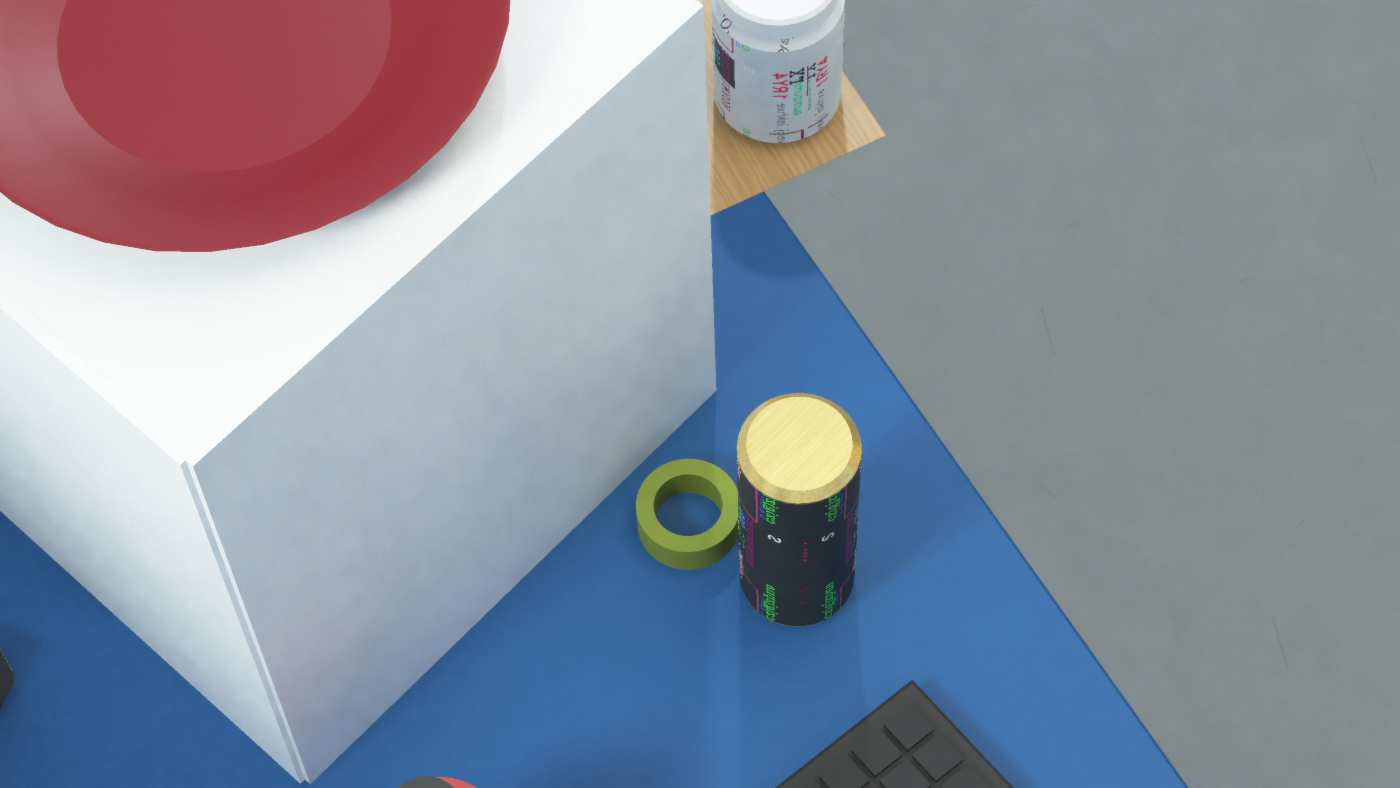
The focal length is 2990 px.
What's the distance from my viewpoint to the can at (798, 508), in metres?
Roughly 1.26 m from the viewpoint.
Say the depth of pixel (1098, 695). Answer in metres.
Close to 1.35 m.
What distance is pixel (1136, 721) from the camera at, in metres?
Maybe 1.35 m.
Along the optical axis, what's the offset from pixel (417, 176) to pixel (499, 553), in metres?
The gap is 0.22 m.
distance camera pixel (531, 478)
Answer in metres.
Estimated at 1.32 m.
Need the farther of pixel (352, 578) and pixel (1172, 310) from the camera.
Farther: pixel (1172, 310)
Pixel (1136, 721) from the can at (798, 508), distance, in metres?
Somewhere around 0.20 m.
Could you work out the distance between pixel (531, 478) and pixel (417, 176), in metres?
About 0.23 m, straight-line.
